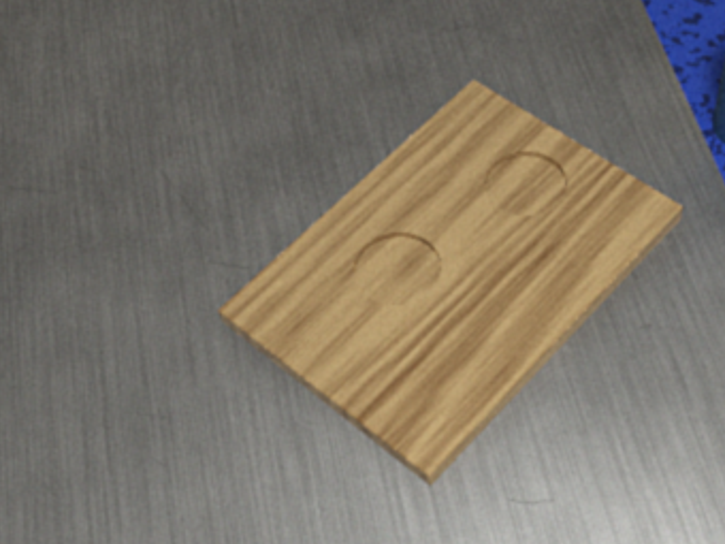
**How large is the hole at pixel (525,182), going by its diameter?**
3.3cm

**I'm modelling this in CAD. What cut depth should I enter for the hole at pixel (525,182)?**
0.3cm

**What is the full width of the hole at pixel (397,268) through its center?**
3.4cm

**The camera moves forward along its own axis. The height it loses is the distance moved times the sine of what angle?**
55°

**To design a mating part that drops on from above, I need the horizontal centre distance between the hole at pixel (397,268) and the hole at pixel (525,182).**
6.4cm

